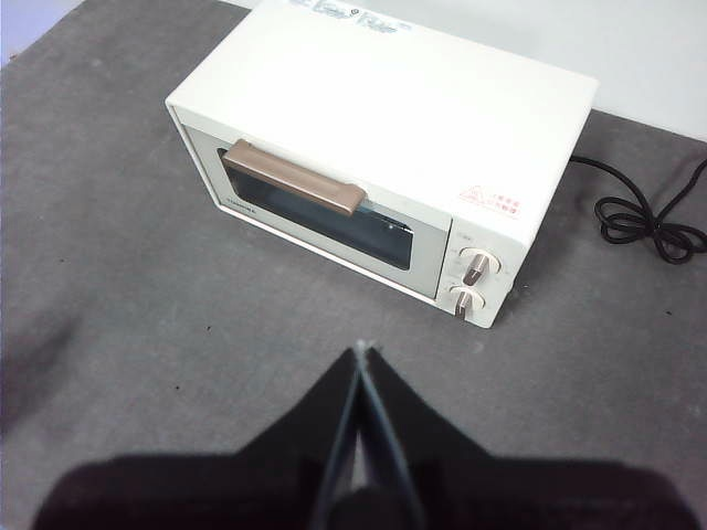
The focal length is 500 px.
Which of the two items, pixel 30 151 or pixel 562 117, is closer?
pixel 562 117

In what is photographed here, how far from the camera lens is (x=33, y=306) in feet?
1.941

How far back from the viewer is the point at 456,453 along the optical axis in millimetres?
80

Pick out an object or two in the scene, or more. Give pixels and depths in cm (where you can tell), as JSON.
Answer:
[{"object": "cord", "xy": [647, 220]}, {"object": "oven", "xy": [387, 166], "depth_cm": 42.2}, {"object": "beige handle", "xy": [294, 180], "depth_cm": 43.8}]

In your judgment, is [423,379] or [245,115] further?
[423,379]

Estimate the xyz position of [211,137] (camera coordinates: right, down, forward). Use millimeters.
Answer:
(-148, -123, 488)

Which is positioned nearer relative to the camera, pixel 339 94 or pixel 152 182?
pixel 339 94

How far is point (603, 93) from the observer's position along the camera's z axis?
2.310ft

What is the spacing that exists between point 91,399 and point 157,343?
0.280 ft

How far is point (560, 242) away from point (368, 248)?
0.258 metres

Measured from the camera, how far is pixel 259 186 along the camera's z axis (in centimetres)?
52.8

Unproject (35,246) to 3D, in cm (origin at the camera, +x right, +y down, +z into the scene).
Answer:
(-41.3, -2.1, 63.3)

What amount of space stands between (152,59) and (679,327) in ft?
2.753

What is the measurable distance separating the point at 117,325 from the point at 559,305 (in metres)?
0.512

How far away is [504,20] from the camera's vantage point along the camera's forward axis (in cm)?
67.9

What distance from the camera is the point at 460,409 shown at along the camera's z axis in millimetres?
523

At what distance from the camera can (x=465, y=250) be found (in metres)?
0.428

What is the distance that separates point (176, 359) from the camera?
55.6cm
